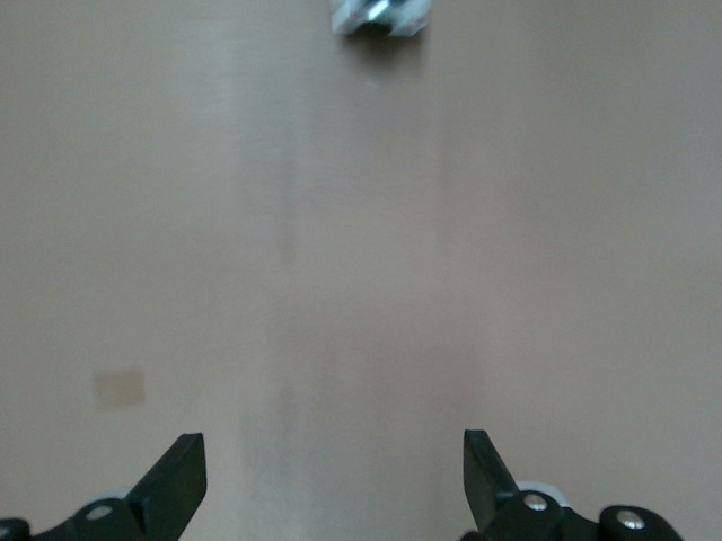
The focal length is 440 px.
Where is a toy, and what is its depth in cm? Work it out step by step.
Pixel: (380, 17)
Opposite edges: (331, 18), (428, 18)
Size in the image = 428 − 331 = 97 px
Real size ≈ 6.2 cm
Depth = focal length × real size / size in the image = 440 × 6.2 / 97 = 28.1 cm
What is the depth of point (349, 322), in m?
0.281
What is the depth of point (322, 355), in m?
0.281
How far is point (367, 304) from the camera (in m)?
0.282
